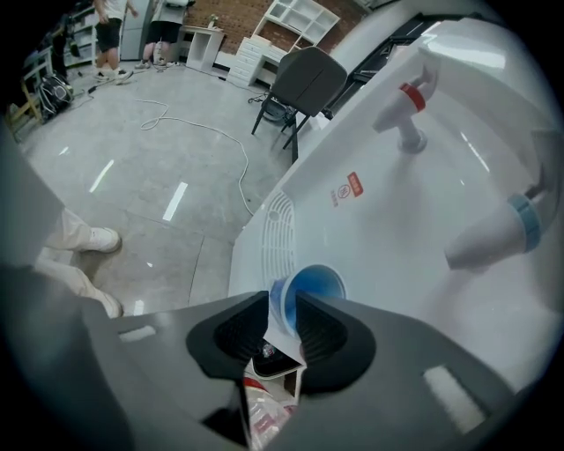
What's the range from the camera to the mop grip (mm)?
not visible
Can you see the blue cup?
yes
